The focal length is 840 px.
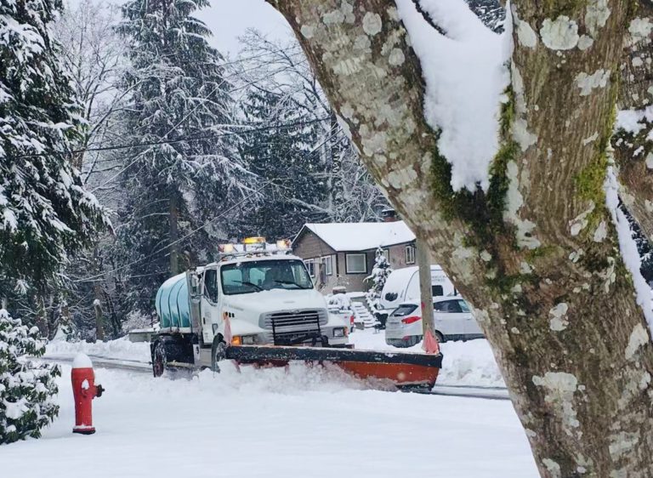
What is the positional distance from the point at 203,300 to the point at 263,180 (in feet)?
110

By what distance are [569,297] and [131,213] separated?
4370 cm

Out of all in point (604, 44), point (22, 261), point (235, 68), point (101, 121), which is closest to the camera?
point (604, 44)

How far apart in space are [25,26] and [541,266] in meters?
10.9

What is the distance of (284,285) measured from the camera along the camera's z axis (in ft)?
47.5

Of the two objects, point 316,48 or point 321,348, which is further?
point 321,348

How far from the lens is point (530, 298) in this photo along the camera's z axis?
7.29ft

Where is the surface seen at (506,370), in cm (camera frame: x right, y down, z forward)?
(51, 37, 235)

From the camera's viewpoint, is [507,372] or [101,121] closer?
[507,372]

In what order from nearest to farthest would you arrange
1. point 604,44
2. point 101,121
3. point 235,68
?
point 604,44, point 101,121, point 235,68

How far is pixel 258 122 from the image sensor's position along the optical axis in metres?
48.2

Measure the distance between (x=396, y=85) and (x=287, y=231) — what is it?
4802 cm

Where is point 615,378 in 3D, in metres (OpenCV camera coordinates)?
(0.77, 0.38, 2.25)

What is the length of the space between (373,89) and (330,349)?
9.99 metres

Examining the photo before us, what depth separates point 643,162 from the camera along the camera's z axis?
3457mm

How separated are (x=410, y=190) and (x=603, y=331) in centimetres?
64

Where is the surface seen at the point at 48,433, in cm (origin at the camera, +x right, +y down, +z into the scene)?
(-308, 215, 928)

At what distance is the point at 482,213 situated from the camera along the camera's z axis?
227cm

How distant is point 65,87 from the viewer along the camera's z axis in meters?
12.6

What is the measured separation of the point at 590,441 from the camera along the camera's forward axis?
2297 millimetres

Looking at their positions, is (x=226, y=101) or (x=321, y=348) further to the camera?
(x=226, y=101)

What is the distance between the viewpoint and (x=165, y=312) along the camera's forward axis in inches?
719

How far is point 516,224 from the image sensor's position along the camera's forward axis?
87.0 inches
